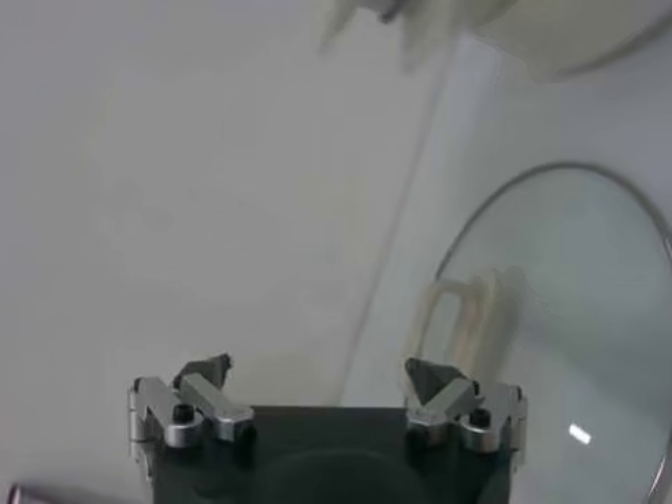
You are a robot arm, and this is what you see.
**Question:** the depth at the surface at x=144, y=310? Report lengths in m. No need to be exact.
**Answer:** 0.65 m

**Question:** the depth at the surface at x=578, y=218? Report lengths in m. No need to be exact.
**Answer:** 0.30 m

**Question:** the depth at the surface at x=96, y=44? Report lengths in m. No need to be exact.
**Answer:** 0.60 m

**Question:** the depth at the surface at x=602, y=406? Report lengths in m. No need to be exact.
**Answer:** 0.25 m

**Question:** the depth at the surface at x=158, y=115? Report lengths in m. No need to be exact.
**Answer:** 0.62 m

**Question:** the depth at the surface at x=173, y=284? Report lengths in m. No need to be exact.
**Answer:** 0.65 m

